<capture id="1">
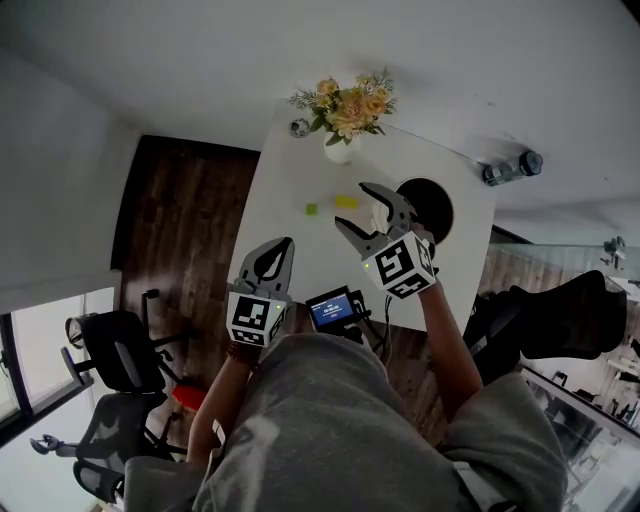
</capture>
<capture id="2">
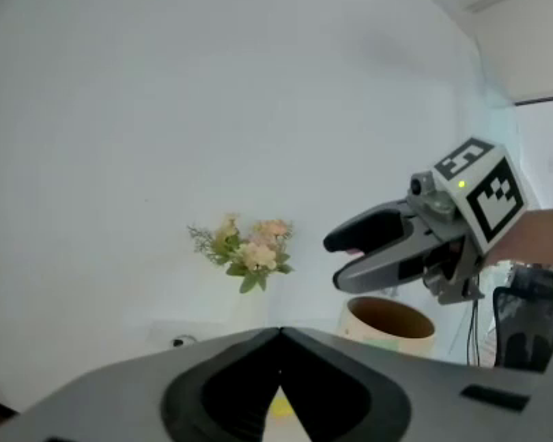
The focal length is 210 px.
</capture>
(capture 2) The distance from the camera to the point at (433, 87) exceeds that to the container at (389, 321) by 28.5 cm.
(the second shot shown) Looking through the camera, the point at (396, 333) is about 37.7 cm away.
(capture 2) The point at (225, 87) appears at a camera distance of 46.2 cm.
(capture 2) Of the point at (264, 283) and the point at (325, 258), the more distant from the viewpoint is the point at (325, 258).
